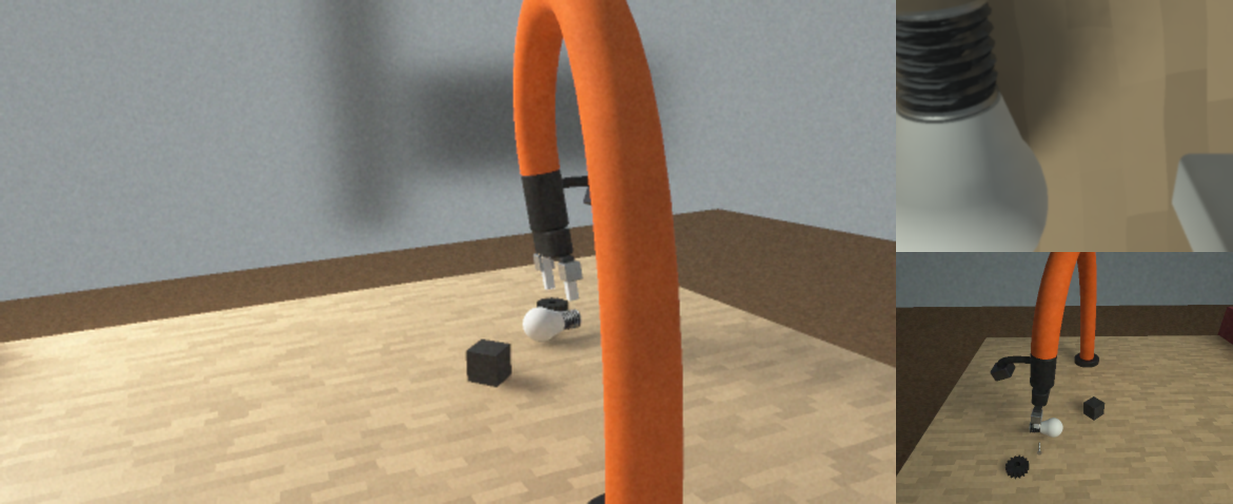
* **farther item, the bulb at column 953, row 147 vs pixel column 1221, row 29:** pixel column 1221, row 29
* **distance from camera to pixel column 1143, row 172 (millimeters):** 205
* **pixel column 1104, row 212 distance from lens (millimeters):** 207
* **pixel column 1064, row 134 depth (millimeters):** 192
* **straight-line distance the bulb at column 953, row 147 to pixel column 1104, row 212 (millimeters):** 77
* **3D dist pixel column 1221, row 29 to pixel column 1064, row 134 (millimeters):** 54
